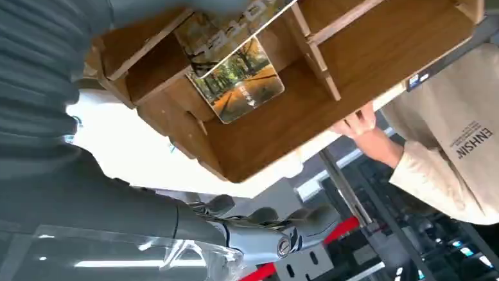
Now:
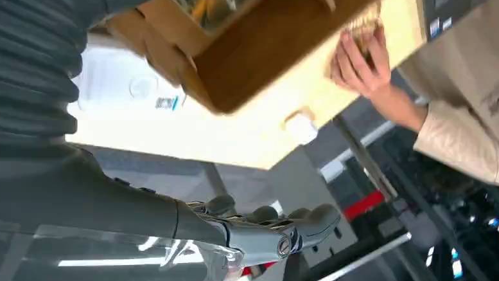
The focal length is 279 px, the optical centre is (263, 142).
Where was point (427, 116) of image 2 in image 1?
[403, 155]
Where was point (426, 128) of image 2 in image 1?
[402, 166]
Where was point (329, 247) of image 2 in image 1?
[305, 273]
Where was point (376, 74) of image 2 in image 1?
[361, 122]
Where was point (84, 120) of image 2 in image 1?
hidden
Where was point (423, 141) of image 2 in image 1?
[398, 178]
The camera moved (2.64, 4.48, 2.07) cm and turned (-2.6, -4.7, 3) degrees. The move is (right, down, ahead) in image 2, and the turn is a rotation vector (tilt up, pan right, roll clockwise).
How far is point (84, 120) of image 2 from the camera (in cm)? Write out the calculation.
Match in image 1: hidden, so can't triangulate
Depth by eye ~ 32.1 cm
